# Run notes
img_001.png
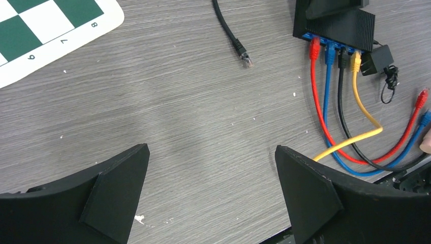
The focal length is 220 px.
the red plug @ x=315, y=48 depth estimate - 33 cm.
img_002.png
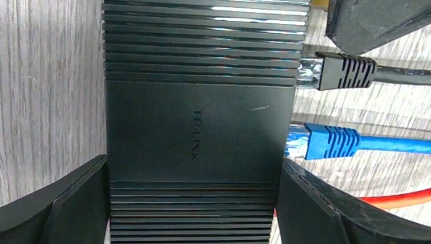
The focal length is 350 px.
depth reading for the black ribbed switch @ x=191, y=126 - 12 cm.
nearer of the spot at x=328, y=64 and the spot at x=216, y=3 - The spot at x=216, y=3.
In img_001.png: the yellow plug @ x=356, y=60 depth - 36 cm.
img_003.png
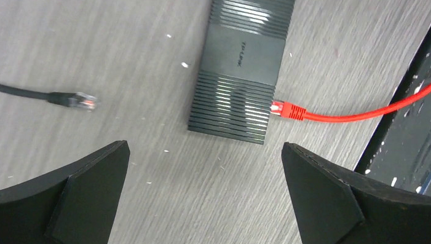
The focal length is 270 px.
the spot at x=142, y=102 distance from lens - 24 cm.
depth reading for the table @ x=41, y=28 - 23 cm.
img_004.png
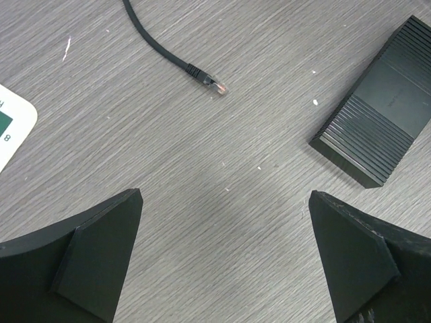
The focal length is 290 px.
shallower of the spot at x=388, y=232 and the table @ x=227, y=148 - The spot at x=388, y=232.
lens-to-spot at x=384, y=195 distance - 25 cm.
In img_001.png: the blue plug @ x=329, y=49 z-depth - 34 cm.
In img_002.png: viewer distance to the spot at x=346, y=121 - 16 cm.
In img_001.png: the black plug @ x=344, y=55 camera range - 36 cm.
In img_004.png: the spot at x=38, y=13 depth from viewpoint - 29 cm.
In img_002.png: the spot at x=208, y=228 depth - 14 cm.
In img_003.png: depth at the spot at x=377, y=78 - 25 cm.
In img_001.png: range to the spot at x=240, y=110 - 31 cm.
